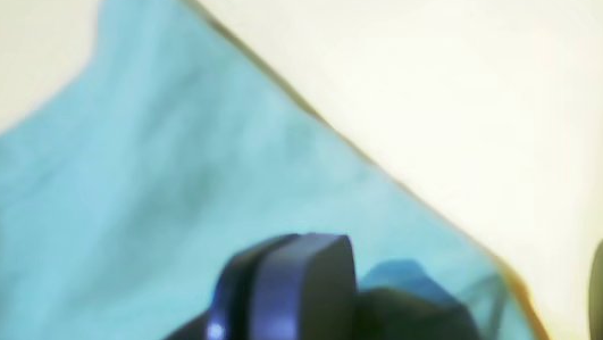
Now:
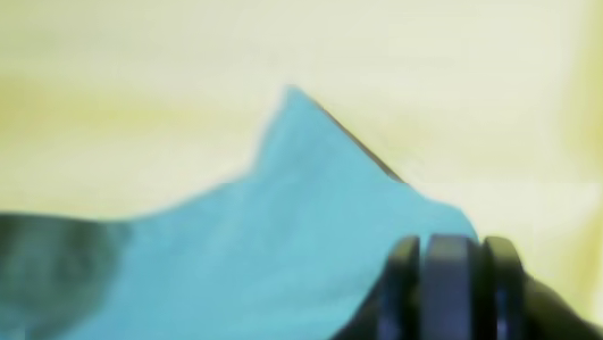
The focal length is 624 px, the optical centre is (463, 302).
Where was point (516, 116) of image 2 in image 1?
out of view
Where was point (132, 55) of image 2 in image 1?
out of view
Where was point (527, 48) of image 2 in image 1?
out of view
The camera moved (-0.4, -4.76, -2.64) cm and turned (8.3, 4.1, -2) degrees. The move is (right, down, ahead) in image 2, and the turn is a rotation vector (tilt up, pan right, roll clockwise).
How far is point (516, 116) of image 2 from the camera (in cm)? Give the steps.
Match in image 1: out of view, so can't triangulate
Estimated depth ~ 19.2 cm
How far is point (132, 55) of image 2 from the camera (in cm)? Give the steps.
Match in image 1: out of view, so can't triangulate
Estimated depth ~ 22.0 cm
